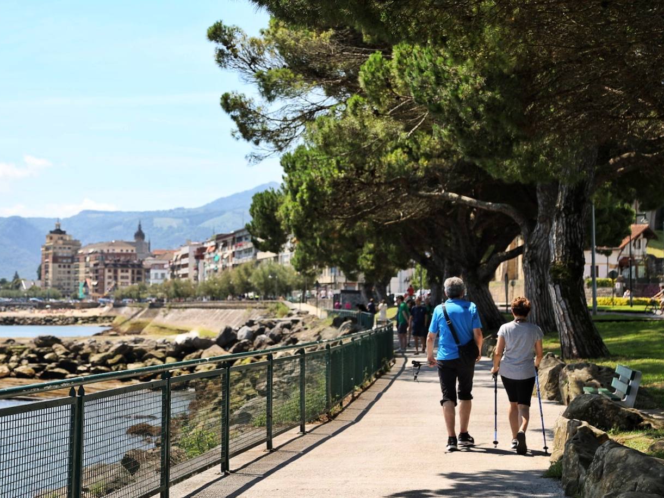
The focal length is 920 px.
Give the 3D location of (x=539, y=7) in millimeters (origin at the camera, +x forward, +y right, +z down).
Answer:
(10652, 2395, -2794)

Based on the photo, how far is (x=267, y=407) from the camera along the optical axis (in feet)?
33.1

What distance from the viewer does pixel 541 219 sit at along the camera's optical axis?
2287 centimetres

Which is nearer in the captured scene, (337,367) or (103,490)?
(103,490)

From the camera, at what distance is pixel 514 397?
9.56m

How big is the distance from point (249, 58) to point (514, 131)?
1332 cm

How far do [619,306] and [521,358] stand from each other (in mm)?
47955

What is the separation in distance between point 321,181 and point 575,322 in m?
11.7

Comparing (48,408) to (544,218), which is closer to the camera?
(48,408)

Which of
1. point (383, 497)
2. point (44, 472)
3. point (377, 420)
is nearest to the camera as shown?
point (44, 472)

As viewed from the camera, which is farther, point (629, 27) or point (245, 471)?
point (629, 27)

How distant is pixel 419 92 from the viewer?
15.9 meters

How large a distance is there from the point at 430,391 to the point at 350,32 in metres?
10.0

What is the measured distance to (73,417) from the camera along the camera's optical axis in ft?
19.4

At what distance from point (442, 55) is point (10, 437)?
1076 centimetres

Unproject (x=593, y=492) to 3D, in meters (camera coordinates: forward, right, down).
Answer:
(5.80, 1.64, 1.53)

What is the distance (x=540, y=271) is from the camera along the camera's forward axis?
77.5 feet

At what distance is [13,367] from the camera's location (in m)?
43.7

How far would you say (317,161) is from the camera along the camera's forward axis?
29.9 m

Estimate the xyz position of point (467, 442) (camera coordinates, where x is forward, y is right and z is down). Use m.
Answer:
(9.63, 1.42, 2.02)

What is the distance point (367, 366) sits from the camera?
18.7 metres

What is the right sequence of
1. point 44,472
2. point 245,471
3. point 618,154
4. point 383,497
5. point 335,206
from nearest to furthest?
point 44,472
point 383,497
point 245,471
point 618,154
point 335,206

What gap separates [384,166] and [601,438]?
18.4 meters
